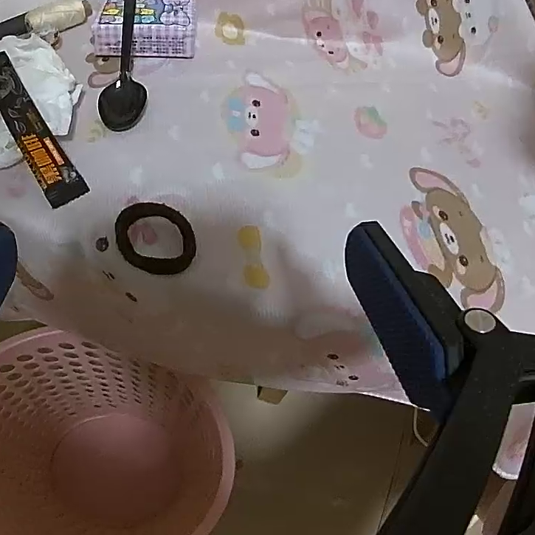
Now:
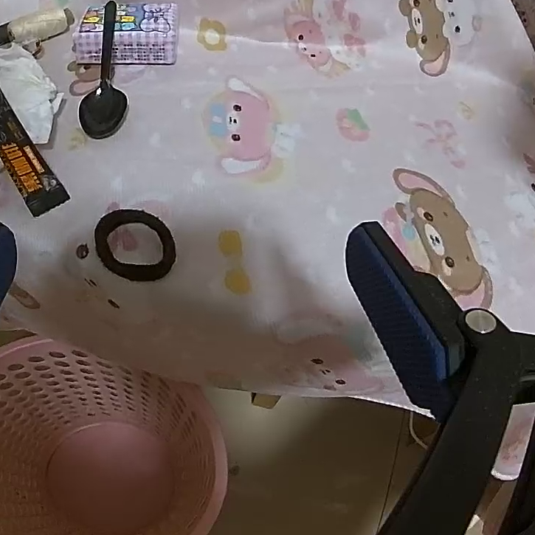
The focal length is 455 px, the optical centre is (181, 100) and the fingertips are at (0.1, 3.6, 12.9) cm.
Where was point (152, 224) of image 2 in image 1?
[173, 217]
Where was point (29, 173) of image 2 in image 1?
[49, 164]
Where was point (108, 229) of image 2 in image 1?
[128, 222]
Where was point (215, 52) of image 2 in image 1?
[234, 46]
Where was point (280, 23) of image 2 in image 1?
[299, 18]
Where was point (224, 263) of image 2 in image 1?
[243, 258]
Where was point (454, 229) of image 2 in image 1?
[468, 229]
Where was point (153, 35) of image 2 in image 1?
[173, 28]
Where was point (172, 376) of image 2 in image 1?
[183, 369]
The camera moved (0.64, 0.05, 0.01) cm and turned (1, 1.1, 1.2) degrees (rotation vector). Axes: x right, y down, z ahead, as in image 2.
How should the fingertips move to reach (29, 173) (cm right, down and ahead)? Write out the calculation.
Match in image 1: (49, 164)
Lens distortion: too large to triangulate
Estimated depth ≈ 22.4 cm
Right of the camera ≈ -7.9 cm
Down from the camera ≈ 3.7 cm
From the fingertips = (right, down, depth) - fingertips = (-7.9, 3.7, 22.4) - (0.1, 3.6, 12.9) = (-8.0, 0.1, 9.5) cm
Between the fingers? no
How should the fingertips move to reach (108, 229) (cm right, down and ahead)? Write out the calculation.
Match in image 1: (128, 222)
Lens distortion: small
With the camera's turn undone = (128, 222) rotated by (-1, -1.1, -1.2) degrees = (122, 232)
Parallax in x = 122 - 108 = 14 px
Pixels from centre = 122 - 181 = -59 px
Depth = (focal length · move right - pixels from centre · move ahead) / parallax = (455 · 0.64 - (-59) · 0.01) / 14 = (291.2 - (-0.59)) / 14 = 291.79 / 14 = 20.8 cm
Right of the camera ≈ -3.5 cm
Down from the camera ≈ 6.2 cm
From the fingertips = (right, down, depth) - fingertips = (-3.5, 6.2, 20.8) - (0.1, 3.6, 12.9) = (-3.6, 2.6, 7.9) cm
Between the fingers? no
